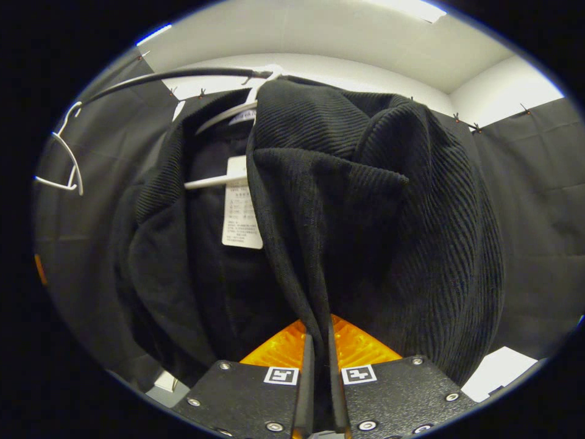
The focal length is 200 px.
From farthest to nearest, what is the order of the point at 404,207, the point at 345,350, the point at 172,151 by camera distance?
the point at 172,151, the point at 404,207, the point at 345,350

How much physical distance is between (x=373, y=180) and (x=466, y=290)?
0.10 meters

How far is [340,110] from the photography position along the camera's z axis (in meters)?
0.12

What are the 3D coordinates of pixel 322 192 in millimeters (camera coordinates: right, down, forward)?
(17, -18, 114)

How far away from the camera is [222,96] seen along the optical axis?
0.624 ft

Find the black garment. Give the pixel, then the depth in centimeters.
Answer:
[350, 207], 11.5 centimeters

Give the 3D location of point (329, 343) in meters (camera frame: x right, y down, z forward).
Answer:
(0.019, 0.081, 0.089)

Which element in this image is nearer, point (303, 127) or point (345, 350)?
point (345, 350)

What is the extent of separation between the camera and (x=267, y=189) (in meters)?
0.12

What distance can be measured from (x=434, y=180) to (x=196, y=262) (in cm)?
23.7

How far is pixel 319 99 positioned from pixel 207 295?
0.24 m

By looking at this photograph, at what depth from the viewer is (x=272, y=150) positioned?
4.83 inches

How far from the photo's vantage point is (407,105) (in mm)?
90

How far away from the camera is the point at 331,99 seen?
4.93 inches

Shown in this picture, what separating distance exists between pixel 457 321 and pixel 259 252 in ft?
0.58

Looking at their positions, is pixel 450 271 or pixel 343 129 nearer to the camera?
pixel 450 271

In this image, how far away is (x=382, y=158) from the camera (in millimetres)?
103

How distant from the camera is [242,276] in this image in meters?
0.18
